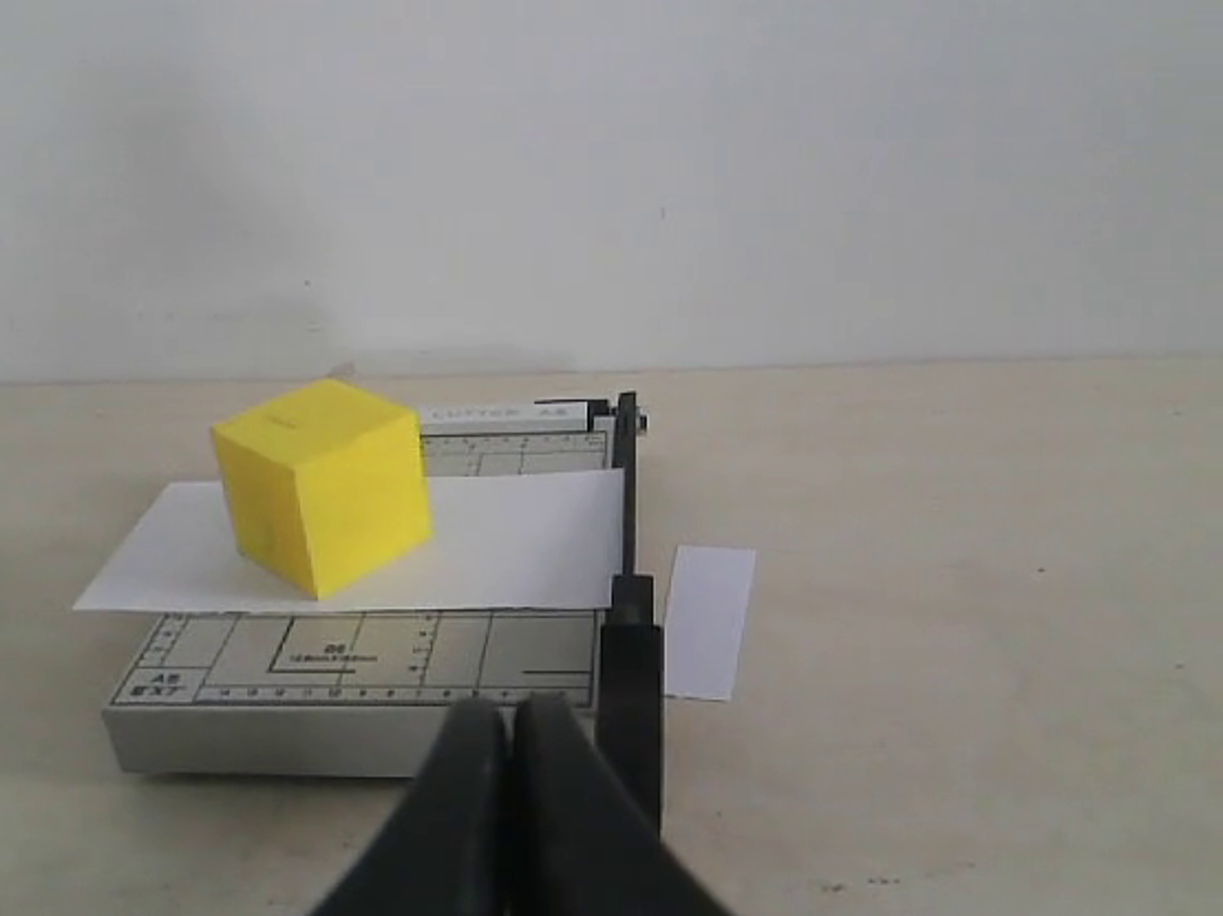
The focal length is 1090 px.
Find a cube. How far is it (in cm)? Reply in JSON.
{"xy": [323, 462], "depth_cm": 41.0}
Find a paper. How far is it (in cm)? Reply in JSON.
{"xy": [519, 539], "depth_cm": 45.8}
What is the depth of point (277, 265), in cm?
68.2
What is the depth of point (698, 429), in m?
0.61
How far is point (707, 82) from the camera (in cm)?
59.2
